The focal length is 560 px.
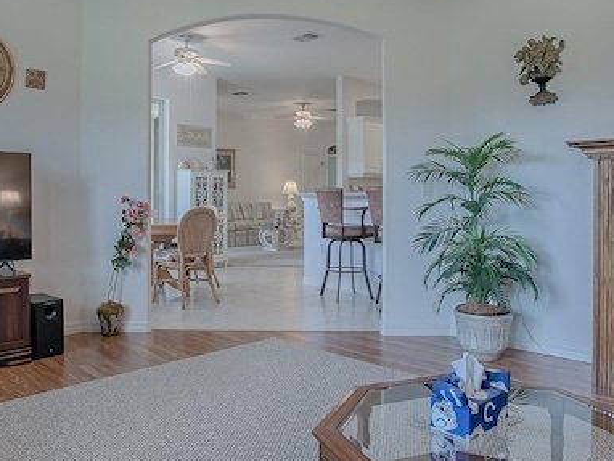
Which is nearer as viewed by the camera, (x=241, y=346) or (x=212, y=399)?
(x=212, y=399)

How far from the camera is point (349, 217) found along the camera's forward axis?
6.43 m

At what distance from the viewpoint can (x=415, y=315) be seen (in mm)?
4602

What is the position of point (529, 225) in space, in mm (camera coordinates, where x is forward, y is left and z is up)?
(4185, -1611, 40)

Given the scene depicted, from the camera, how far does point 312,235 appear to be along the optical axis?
22.8 ft

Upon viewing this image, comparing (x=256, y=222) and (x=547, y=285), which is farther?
(x=256, y=222)

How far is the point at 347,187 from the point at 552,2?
15.8 feet

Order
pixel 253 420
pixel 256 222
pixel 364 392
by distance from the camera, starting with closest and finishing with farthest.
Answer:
pixel 364 392 → pixel 253 420 → pixel 256 222

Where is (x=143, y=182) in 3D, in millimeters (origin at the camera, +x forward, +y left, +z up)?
(4521, 1333, 395)

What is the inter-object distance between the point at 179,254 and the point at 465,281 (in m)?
2.91

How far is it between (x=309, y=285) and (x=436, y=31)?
3.46 m

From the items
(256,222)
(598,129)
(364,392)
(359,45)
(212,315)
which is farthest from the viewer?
(256,222)

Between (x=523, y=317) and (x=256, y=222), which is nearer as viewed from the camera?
(x=523, y=317)

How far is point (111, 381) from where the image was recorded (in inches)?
131

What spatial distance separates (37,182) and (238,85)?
18.6 ft

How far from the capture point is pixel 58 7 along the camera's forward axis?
4.29 meters

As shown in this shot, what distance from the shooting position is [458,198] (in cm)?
424

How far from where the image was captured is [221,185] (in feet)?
30.7

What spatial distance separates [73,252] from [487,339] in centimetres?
319

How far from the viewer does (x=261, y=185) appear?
13.0m

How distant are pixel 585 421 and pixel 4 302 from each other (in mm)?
3349

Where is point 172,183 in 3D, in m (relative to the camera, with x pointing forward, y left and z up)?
(8.77, 2.13, 0.74)

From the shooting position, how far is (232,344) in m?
4.21
